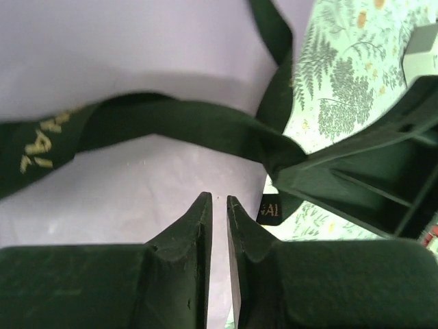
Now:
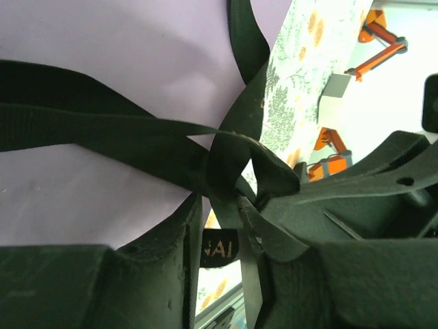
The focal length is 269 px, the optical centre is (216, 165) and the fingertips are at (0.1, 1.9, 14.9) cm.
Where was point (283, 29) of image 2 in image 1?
[328, 3]
